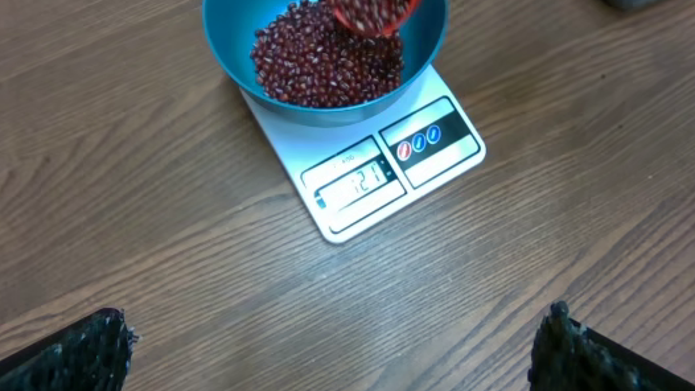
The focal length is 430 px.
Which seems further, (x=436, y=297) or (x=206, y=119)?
(x=206, y=119)

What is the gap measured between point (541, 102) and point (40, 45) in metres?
0.469

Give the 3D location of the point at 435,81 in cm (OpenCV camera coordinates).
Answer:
(7.5, -9.7, 36.4)

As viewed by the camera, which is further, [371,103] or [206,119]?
[206,119]

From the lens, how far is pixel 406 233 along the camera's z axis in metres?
0.351

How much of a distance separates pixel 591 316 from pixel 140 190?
1.233 ft

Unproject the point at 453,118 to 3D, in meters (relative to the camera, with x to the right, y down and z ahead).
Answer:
(0.089, -0.065, 0.358)

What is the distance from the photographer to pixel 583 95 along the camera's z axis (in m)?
0.389

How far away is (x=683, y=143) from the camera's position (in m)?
0.379

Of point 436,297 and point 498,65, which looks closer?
point 436,297

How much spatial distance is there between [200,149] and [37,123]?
0.150 meters

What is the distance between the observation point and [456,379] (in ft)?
1.058

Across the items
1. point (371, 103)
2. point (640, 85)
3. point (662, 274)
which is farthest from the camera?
point (640, 85)

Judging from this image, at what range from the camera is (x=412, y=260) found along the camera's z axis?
0.345m

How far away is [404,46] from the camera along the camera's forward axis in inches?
13.59

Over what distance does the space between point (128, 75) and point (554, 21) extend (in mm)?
406

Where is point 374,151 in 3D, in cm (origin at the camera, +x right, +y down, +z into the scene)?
(2.2, -3.6, 34.8)

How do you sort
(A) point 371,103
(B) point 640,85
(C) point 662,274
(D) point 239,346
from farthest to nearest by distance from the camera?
(B) point 640,85
(C) point 662,274
(D) point 239,346
(A) point 371,103

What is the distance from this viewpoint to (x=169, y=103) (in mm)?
378

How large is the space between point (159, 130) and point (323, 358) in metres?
0.236

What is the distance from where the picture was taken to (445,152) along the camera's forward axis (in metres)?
0.353

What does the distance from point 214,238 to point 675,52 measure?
455mm

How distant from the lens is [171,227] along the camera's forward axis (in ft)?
1.138
